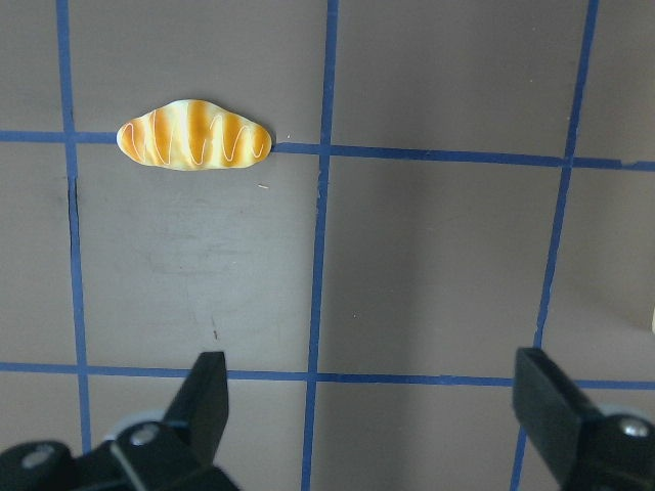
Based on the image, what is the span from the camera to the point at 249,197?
1.527 ft

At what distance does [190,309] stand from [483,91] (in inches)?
14.12

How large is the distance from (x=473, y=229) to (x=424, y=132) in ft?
0.359

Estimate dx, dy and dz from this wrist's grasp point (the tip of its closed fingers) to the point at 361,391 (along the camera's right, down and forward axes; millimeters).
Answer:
(17, 121, 359)

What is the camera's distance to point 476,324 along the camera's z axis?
19.91 inches

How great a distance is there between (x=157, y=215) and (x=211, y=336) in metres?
0.135

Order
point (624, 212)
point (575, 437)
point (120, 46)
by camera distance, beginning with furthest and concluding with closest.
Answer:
point (624, 212), point (120, 46), point (575, 437)

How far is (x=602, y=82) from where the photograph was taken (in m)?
0.453

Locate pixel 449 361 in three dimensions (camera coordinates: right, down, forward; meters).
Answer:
(0.122, 0.126, 0.514)

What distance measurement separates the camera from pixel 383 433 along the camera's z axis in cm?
53.1

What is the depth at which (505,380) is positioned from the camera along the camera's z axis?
0.522 meters

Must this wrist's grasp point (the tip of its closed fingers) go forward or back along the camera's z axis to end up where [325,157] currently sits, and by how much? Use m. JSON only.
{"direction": "forward", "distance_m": 0.300}

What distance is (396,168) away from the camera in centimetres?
46.5

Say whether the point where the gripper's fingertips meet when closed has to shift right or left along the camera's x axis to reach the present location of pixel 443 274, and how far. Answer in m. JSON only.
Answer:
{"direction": "right", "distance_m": 0.099}

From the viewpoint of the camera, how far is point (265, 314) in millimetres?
494

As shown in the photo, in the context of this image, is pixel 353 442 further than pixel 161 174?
Yes

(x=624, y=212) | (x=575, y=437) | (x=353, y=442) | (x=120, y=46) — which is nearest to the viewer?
(x=575, y=437)

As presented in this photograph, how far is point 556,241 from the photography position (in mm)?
488

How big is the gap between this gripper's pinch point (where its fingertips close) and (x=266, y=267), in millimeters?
334

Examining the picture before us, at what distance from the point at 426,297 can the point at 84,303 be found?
348 millimetres

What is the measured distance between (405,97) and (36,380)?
0.475 metres

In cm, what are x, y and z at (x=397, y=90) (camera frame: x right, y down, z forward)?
(5.8, -14.4, 44.8)

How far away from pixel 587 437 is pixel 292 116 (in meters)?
0.393

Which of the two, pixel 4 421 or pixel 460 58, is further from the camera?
pixel 4 421

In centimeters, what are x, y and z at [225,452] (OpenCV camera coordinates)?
(-12.2, 23.1, 52.9)

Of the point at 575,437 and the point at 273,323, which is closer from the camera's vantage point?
the point at 575,437

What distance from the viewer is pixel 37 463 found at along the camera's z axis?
0.089 m
